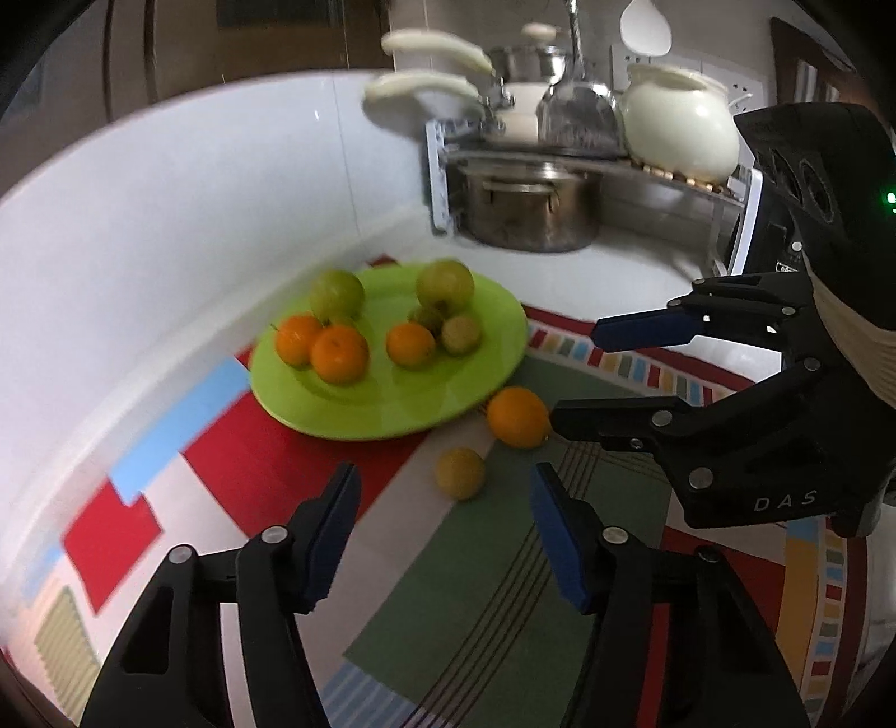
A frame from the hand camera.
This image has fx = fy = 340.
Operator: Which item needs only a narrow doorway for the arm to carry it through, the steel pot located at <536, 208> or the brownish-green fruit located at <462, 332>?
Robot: the brownish-green fruit
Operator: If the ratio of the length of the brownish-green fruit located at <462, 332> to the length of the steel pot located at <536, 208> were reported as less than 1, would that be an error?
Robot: no
